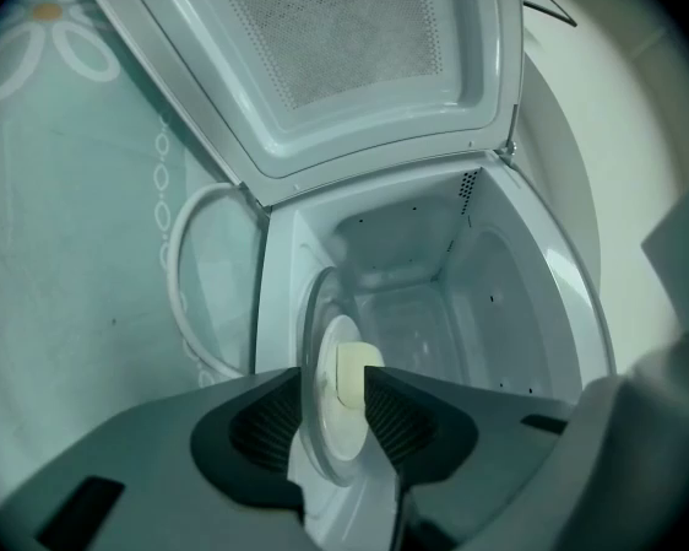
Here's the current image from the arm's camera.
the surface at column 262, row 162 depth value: 5.2 inches
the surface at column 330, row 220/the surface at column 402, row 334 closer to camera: The surface at column 330, row 220
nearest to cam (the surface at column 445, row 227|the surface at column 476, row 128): The surface at column 476, row 128
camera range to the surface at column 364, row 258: 11.5 inches
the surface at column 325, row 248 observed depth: 8.6 inches
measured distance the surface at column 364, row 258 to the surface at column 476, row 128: 8.6 inches
